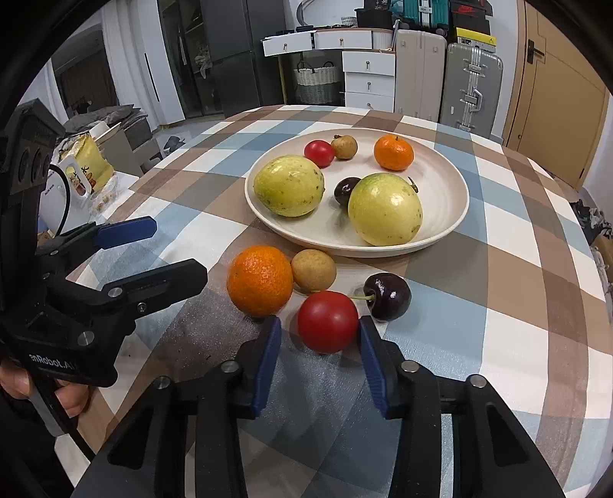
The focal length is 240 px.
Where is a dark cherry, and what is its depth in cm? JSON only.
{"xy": [390, 291], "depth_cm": 13.0}
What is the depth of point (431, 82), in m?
1.020
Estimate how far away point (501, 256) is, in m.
0.164
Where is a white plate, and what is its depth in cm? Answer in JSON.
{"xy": [326, 229], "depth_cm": 19.4}
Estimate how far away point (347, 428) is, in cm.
10.5
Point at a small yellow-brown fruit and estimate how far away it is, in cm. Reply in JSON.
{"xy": [313, 268], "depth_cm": 14.3}
